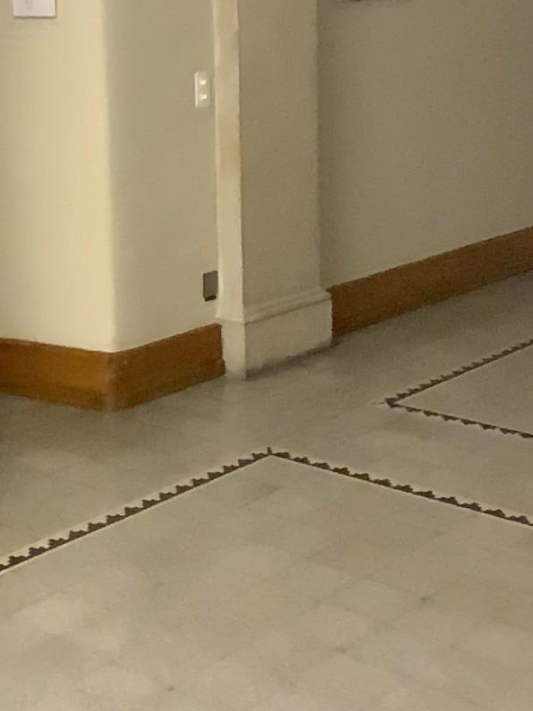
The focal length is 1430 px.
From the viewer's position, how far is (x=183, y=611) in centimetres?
390

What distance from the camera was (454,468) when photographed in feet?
16.1

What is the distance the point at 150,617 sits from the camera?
386 centimetres

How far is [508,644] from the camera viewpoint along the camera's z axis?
12.2ft

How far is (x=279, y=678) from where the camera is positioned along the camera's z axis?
3.55 metres
